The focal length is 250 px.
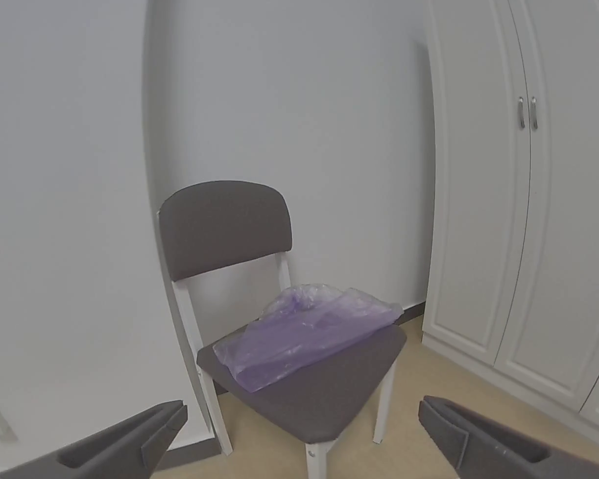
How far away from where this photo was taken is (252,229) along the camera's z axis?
2.155ft

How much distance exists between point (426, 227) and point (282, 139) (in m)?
0.94

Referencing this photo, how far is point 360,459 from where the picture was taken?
0.58 metres

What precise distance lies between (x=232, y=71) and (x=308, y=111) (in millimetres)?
315

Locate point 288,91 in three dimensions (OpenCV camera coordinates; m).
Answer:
(-0.040, -0.559, 0.900)

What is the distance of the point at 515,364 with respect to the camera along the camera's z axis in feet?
2.35

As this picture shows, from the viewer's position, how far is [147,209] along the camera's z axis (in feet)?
1.62

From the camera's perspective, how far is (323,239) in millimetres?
1051

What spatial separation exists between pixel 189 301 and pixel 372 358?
1.382 feet

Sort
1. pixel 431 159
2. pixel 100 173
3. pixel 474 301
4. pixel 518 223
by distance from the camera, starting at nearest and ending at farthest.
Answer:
pixel 100 173 < pixel 518 223 < pixel 474 301 < pixel 431 159

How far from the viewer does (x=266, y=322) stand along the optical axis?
0.54 metres

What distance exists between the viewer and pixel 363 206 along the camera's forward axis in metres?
1.13

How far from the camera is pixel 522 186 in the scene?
2.295ft

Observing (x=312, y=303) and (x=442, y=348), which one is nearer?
(x=312, y=303)

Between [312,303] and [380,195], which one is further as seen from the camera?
[380,195]

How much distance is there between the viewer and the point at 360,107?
1056 mm

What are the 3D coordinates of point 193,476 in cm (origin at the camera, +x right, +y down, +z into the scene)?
(-32.3, 69.8, 52.2)

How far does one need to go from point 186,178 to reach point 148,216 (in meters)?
0.32

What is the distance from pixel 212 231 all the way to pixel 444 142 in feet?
3.20

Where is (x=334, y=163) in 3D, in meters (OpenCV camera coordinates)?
(0.141, -0.313, 1.030)

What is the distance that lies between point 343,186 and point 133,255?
0.83 m

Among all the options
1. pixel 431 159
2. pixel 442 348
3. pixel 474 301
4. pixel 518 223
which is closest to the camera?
pixel 518 223

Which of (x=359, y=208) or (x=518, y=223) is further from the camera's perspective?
(x=359, y=208)
